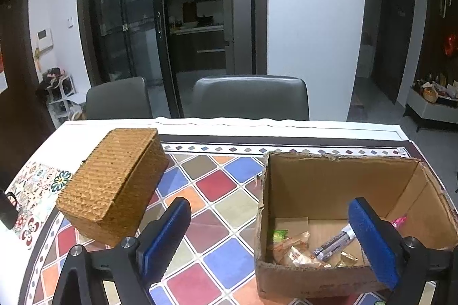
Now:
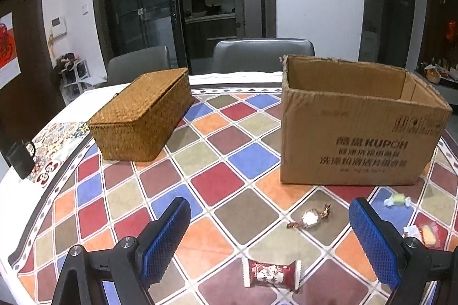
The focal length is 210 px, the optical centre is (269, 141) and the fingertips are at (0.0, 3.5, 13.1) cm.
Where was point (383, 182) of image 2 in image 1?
[370, 291]
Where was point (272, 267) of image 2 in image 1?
out of view
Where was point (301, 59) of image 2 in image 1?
[286, 157]
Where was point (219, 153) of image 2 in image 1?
[194, 250]
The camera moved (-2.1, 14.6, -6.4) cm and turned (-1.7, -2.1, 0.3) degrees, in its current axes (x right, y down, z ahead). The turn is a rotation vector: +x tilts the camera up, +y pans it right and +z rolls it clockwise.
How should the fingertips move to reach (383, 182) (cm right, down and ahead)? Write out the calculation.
Match in image 1: (370, 291)
Lens distortion: too large to triangulate
Depth ≈ 28.2 cm
Right of the camera ≈ 17.5 cm
Down from the camera ≈ 6.3 cm
From the fingertips = (right, down, depth) - fingertips = (17.5, 6.3, 28.2) - (0.0, 3.5, 13.1) = (17.5, 2.8, 15.1) cm
Would closing now pinch that exact spot? no
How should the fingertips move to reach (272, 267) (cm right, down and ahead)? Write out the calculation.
Match in image 1: out of view, so can't triangulate
Depth ≈ 18.9 cm
Right of the camera ≈ 0.3 cm
Down from the camera ≈ 13.0 cm
From the fingertips = (right, down, depth) - fingertips = (0.3, 13.0, 18.9) - (0.0, 3.5, 13.1) = (0.3, 9.5, 5.8) cm
Would closing now pinch that exact spot? no
